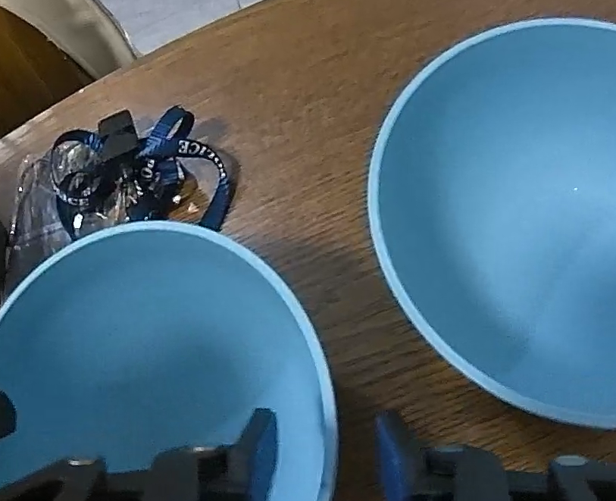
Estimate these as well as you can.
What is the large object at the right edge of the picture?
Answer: A blue bowl.
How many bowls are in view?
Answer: There are two bowls.
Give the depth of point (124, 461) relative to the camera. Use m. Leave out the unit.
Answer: 0.194
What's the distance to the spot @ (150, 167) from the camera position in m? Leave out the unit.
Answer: 0.269
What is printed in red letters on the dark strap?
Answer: The letters are white, not red.
